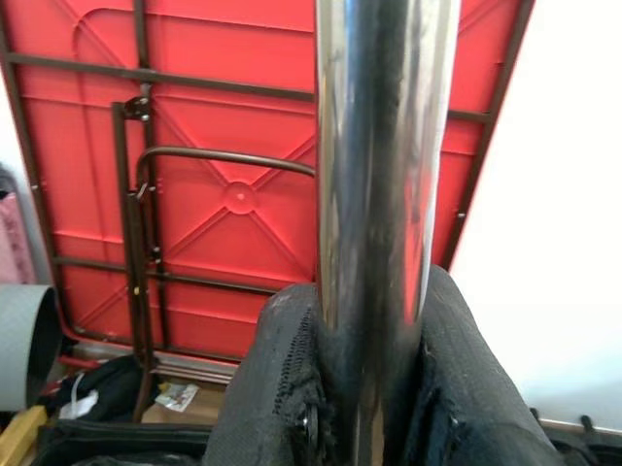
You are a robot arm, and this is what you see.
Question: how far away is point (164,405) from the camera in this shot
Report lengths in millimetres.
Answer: I'd say 1063mm.

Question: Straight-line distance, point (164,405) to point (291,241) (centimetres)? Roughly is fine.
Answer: My estimate is 63cm.

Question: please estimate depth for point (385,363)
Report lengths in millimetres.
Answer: Approximately 62mm.

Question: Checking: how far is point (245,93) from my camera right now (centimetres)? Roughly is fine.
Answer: That's 68cm.

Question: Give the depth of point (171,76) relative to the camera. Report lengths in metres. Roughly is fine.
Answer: Approximately 0.68m.

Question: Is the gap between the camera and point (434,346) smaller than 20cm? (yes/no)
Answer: Yes.

